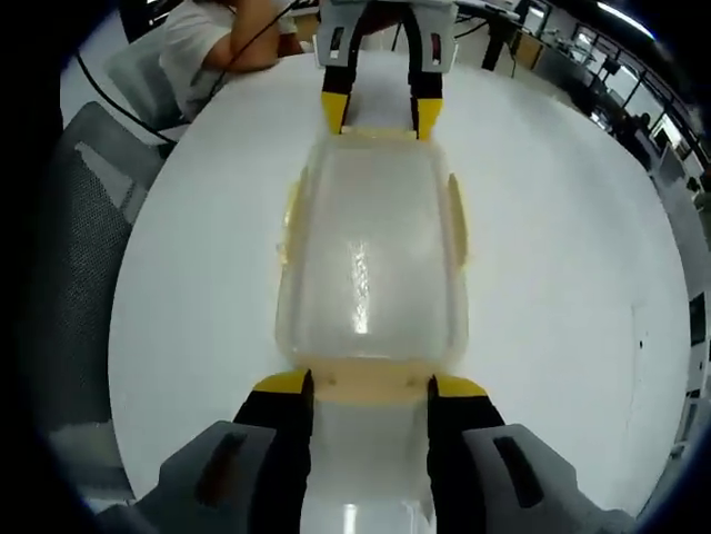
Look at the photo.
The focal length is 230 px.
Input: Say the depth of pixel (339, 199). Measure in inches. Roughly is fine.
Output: 6 in
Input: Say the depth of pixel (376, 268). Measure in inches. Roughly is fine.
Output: 5 in
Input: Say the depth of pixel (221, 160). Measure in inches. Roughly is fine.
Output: 7 in
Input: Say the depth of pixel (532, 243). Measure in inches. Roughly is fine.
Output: 6 in
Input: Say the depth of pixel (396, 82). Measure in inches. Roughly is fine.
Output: 9 in
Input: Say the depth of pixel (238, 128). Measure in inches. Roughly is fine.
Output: 8 in
